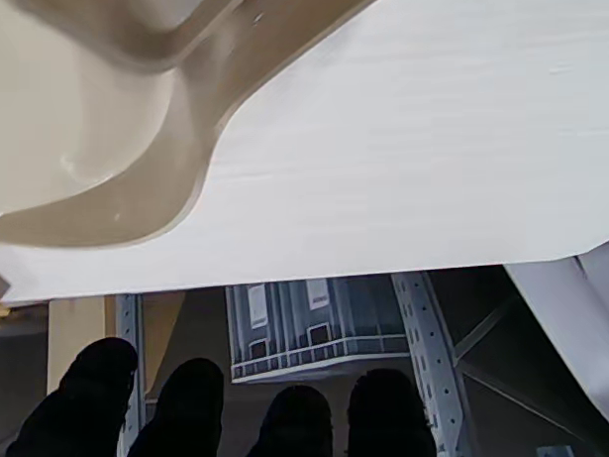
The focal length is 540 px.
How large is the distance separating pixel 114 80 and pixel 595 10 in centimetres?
19.2

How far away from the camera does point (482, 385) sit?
0.693 meters

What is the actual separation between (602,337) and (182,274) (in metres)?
0.518

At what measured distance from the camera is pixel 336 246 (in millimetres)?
453

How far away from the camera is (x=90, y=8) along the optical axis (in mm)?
180

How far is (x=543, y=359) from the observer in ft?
2.360

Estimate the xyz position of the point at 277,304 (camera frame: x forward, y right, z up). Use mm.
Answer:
(677, -36, -93)

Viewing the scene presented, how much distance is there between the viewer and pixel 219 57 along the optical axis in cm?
21.7

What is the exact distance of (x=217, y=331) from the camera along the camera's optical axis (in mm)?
654

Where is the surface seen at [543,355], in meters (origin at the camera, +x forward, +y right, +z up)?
(0.721, 0.276, -0.150)

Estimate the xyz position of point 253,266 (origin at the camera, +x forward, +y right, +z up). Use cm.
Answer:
(47.7, -4.6, -3.3)

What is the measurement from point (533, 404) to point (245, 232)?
0.463 metres

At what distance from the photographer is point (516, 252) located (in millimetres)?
514

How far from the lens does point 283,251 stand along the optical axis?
0.450m

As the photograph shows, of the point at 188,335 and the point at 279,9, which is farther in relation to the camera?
the point at 188,335

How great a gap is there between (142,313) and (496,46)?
522 millimetres

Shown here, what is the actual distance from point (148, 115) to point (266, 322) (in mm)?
458

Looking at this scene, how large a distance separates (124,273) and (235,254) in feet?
0.334

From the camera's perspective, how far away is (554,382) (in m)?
0.712
